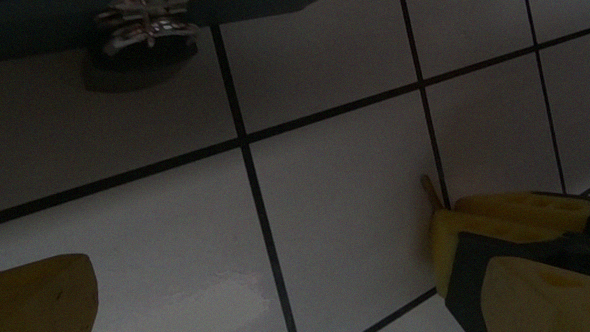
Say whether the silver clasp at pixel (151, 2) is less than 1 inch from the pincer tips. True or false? False.
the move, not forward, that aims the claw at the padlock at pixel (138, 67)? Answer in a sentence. Before approaching the padlock at pixel (138, 67), the arm must first move 1.7 inches to the left and 1.0 inches up.
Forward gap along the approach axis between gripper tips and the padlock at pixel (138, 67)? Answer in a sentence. Along where the gripper points, the separation between its tips and the padlock at pixel (138, 67) is 2.2 inches.
